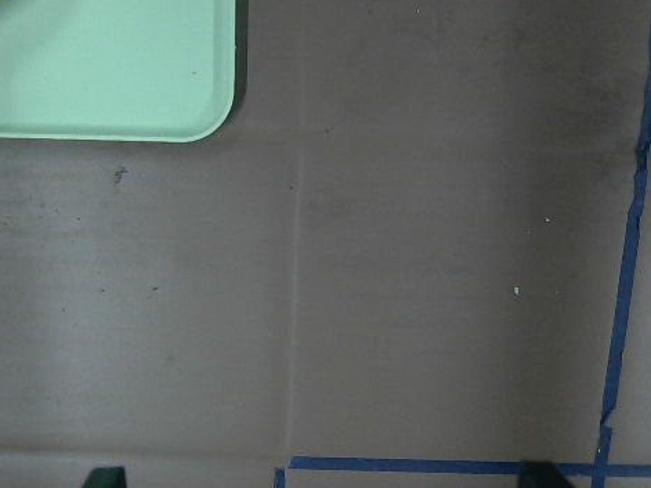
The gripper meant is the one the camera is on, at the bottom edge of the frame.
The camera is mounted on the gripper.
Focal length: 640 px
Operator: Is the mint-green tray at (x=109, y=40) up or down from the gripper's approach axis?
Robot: up
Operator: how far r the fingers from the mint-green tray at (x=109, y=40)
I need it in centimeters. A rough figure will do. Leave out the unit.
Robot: 34
